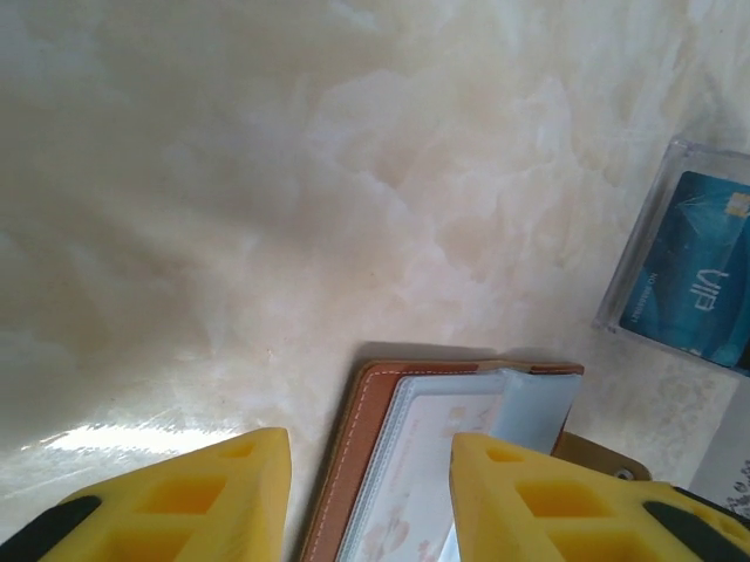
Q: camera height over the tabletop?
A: The camera is at 9.6 cm.
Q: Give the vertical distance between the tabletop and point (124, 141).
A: Its height is 0.0 cm.
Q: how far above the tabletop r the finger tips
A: The tips are 3.9 cm up.
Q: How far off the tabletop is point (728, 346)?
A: Its height is 5.3 cm.
